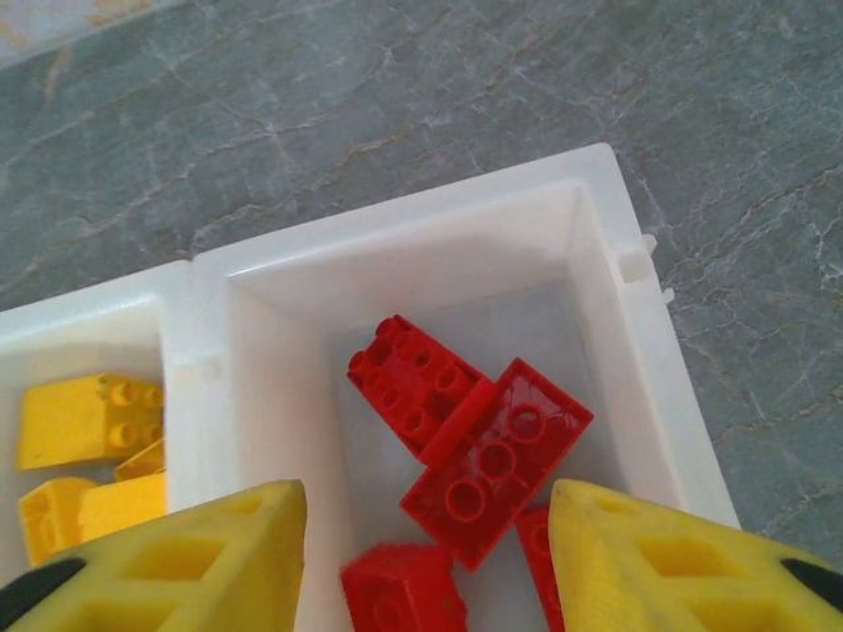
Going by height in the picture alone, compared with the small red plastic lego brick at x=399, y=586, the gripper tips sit higher.
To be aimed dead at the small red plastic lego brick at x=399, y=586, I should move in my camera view down.
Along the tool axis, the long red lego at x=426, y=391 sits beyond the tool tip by 7 cm.
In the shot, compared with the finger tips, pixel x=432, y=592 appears lower.
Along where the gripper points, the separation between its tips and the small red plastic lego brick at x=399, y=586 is 3 cm.
